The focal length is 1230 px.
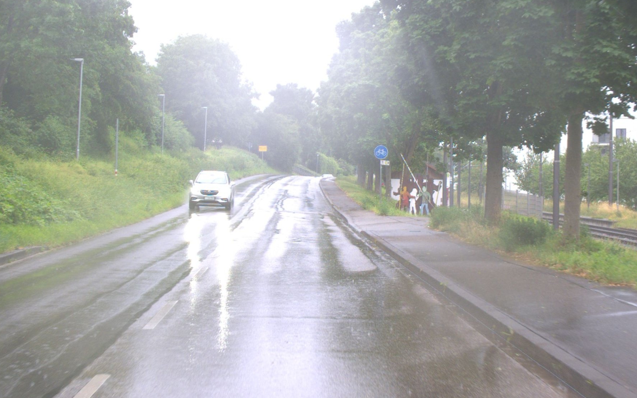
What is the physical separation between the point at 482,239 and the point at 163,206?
63.5 feet

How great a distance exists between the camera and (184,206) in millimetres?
51929

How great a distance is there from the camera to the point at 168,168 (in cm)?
6565

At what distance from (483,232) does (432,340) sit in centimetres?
1624

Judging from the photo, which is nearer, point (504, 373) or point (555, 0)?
point (504, 373)

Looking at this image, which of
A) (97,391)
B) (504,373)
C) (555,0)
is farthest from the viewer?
(555,0)

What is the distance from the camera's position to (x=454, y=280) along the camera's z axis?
1771cm

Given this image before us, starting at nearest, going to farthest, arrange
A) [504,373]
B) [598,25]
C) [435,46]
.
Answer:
[504,373] → [598,25] → [435,46]

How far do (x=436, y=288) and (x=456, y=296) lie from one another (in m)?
1.47

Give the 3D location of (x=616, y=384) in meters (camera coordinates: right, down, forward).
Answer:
(2.13, 1.31, 8.78)

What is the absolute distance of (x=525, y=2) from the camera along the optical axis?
20.4m

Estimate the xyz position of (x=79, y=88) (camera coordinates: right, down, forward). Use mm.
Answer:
(-11752, -5408, 60351)

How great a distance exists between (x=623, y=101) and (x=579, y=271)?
16.8 feet

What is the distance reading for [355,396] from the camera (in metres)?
8.86

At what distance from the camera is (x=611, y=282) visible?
16.3 meters

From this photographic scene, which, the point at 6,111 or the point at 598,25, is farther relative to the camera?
the point at 6,111

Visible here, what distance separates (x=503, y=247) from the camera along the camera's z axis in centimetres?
2461

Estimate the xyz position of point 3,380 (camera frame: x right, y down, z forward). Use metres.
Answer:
(-2.41, 1.38, 9.40)

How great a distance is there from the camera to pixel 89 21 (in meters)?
53.7

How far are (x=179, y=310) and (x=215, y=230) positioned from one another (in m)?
38.3

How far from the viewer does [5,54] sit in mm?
52932

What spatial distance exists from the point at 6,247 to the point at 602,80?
10.7 metres

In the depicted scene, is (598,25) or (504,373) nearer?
(504,373)
